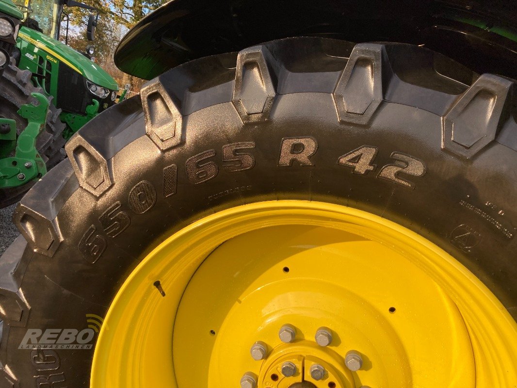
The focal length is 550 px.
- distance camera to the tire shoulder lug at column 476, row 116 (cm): 135
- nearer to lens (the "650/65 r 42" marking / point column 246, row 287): "650/65 r 42" marking
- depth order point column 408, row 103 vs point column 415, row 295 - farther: point column 415, row 295
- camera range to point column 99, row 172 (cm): 162
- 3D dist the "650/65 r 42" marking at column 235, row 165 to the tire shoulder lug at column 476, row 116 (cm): 62
